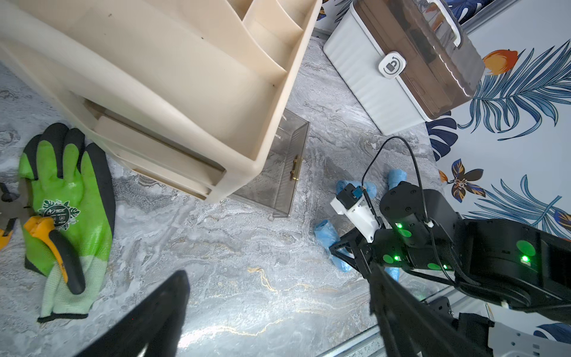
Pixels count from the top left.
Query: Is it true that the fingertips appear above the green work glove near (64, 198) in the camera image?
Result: No.
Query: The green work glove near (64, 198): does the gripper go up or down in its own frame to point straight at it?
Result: Move the gripper down.
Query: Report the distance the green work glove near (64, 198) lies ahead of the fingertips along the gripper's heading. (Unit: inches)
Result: Around 6.4 inches to go.
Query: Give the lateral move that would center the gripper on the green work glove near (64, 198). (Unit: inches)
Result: About 11.6 inches left, I think.
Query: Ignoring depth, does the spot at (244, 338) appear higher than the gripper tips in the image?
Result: No.
